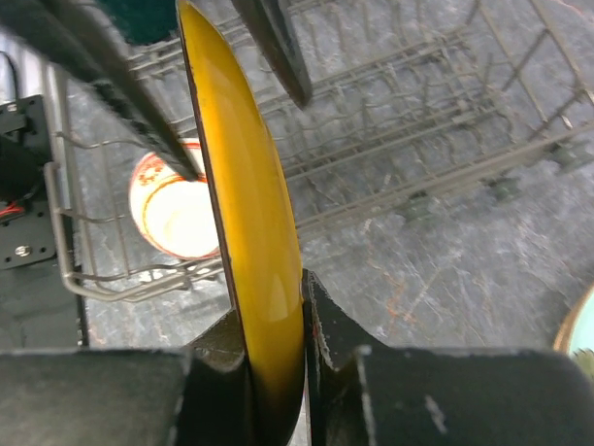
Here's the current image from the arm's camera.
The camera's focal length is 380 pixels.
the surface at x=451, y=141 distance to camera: 38.3 cm
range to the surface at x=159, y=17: 42.3 cm
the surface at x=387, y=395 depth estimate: 3.5 cm
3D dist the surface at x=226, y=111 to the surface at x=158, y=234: 23.9 cm
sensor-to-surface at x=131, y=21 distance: 41.6 cm
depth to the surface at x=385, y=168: 38.4 cm
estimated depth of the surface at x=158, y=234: 30.0 cm
